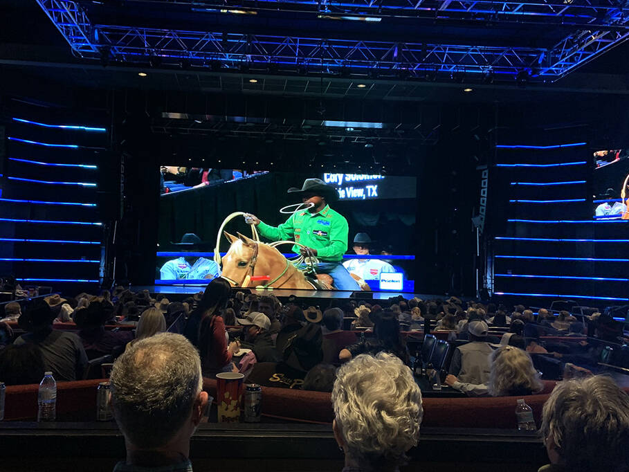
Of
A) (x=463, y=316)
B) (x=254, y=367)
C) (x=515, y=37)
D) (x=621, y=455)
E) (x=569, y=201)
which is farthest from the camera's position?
(x=569, y=201)

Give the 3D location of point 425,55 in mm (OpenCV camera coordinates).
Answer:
(2286, -3748, 10817)

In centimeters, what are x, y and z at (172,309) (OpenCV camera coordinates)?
(-217, 112, 762)

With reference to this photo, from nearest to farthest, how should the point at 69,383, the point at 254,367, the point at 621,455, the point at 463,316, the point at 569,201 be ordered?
the point at 621,455, the point at 69,383, the point at 254,367, the point at 463,316, the point at 569,201

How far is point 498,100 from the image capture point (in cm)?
1430

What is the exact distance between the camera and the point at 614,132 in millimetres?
13643

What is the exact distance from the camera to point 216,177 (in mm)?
14621

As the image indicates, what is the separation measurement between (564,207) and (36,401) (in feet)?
46.8

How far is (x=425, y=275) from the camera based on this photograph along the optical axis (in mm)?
14739

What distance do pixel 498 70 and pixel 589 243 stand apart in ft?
17.3

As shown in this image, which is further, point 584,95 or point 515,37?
point 584,95

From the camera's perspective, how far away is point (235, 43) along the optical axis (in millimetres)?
11246

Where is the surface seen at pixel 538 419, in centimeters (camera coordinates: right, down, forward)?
(108, 89, 251)

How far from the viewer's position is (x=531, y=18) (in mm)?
9093

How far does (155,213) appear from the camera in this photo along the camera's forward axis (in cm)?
1382

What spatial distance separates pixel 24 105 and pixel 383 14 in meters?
9.93

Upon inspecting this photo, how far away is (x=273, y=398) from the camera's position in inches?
92.1

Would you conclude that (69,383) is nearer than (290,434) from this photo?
No

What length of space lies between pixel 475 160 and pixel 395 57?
5225 millimetres

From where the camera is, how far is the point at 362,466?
1282 millimetres

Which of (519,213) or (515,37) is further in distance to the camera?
(519,213)

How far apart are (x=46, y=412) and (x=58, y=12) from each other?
382 inches

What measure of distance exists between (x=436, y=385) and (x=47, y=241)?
1256 cm
